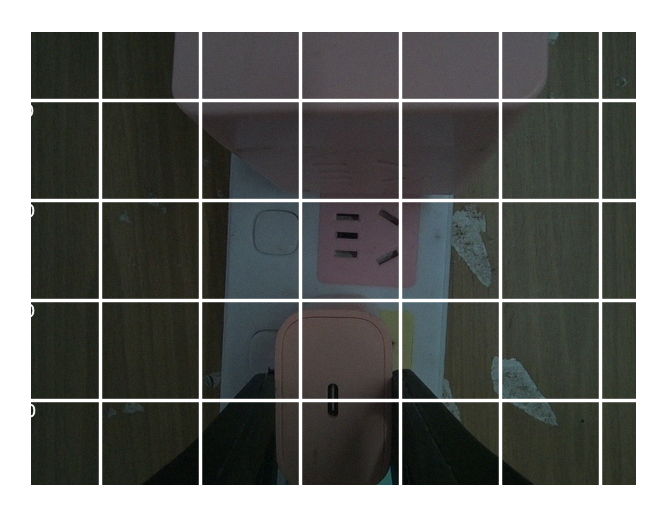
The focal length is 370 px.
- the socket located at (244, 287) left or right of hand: left
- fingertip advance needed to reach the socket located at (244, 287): 4.1 centimeters
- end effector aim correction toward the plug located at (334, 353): left by 0.0 centimeters, then up by 1.6 centimeters
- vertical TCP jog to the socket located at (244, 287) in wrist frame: up by 0.9 centimeters
